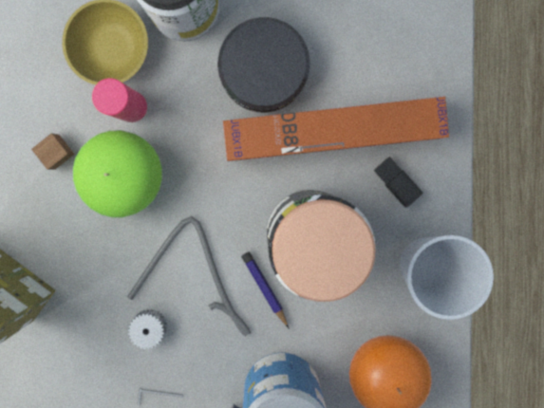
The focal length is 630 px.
**how far is it the block at column 52, row 151 to the spot at pixel column 93, row 128
A) 0.02 meters B) 0.05 meters**
B)

**What's the depth of the spot at pixel column 516, row 132 in this frame?
A) 2.21 meters B) 3.95 meters C) 1.24 meters**
C)

**How far do you reckon the pencil at column 264, row 287 is from the cylinder at column 119, row 101?
A) 0.82 meters B) 0.22 meters C) 0.12 meters D) 0.43 meters**
B)

